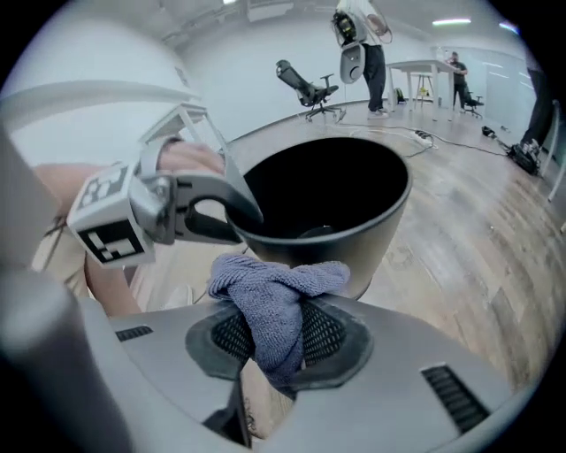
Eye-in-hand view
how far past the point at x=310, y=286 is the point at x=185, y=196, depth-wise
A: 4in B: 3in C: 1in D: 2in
C: 1in
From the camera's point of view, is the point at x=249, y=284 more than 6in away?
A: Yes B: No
B: No
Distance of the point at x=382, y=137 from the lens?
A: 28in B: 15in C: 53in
A: 28in
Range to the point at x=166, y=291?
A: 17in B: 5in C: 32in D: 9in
A: 17in
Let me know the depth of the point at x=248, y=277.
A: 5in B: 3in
B: 3in
